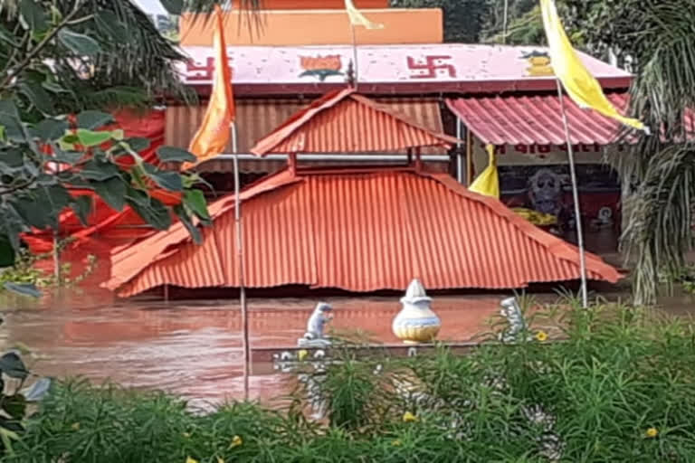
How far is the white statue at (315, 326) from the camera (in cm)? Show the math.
Edges: (319, 301), (319, 346)
True span ≈ 29.0 cm
Apparent span = 346 - 301 = 45 px
Focal length ≈ 2110 px
Distance from the camera = focal length × true span / apparent span = 2110 × 29.0 / 45 = 1359.8 cm
